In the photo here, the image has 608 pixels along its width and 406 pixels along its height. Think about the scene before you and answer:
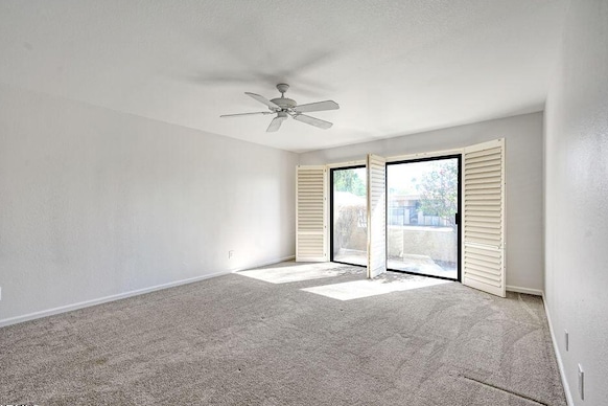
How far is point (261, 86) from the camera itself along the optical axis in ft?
9.66

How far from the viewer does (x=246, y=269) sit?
5.32 metres

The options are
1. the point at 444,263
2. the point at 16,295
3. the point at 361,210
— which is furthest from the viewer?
the point at 361,210

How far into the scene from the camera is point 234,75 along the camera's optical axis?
269 centimetres

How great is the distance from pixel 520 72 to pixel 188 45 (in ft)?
9.89

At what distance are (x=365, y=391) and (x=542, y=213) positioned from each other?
11.5 feet

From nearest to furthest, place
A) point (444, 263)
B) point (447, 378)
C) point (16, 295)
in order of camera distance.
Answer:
point (447, 378), point (16, 295), point (444, 263)

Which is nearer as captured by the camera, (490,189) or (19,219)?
(19,219)

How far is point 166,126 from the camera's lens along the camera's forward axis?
420 centimetres

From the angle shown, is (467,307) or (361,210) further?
(361,210)

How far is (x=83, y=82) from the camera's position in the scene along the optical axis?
283cm

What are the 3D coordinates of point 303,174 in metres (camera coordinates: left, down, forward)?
(0.02, -0.62, 6.12)

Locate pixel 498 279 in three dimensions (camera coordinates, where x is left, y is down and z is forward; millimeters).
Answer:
(-2548, 1008, 3769)

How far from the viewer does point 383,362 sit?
2216 mm

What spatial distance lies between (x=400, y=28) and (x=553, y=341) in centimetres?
292

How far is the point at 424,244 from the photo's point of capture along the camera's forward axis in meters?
4.90

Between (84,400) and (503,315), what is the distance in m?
3.85

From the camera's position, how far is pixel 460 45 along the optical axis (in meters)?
2.28

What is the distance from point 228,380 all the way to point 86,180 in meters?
2.98

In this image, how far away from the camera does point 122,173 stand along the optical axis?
3.73 metres

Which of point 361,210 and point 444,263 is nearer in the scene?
point 444,263

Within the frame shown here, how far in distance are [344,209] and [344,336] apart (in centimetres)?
364

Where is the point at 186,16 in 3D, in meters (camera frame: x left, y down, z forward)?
(0.79, -1.24, 1.89)
